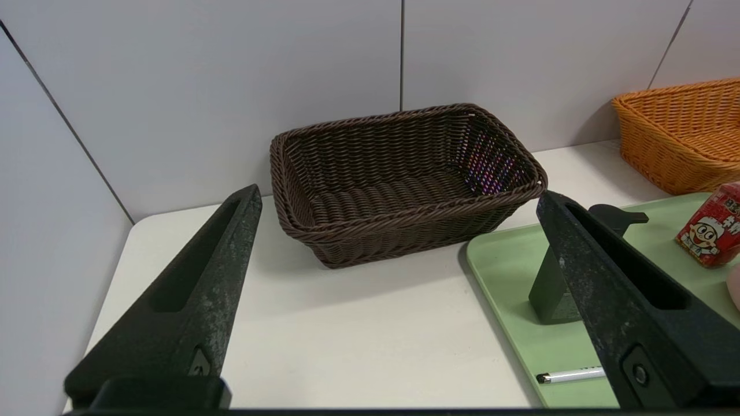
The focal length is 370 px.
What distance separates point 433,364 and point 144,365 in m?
0.333

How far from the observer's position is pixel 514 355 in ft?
1.186

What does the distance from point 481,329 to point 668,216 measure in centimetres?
31.7

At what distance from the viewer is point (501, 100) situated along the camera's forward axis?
1.753 ft

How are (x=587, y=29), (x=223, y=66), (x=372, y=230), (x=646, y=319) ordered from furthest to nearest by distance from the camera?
(x=587, y=29) > (x=223, y=66) > (x=372, y=230) > (x=646, y=319)

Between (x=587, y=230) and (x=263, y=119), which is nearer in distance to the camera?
(x=587, y=230)

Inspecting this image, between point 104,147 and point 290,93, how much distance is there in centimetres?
23.8

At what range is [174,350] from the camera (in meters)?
0.067

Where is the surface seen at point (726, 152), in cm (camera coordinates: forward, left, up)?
(58.2, -56.3, 9.2)

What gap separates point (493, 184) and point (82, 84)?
496 millimetres

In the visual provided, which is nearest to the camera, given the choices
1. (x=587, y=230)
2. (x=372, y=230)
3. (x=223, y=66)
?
(x=587, y=230)

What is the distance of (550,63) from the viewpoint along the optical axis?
50.9 cm

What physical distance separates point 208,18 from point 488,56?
1.112 ft

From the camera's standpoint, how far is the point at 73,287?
0.392 meters

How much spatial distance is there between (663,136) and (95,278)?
72.9 cm

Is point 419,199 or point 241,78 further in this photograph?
point 419,199

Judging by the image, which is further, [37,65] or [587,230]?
[37,65]

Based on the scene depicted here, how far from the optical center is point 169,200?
0.527 m

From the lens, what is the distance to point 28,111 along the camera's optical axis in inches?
14.56

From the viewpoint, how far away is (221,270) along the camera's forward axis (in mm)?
88

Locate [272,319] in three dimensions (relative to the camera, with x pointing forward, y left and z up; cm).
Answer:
(40.3, 10.6, -11.8)

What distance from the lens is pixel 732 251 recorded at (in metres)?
0.404

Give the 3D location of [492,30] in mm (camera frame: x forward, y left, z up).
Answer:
(461, -153, 225)
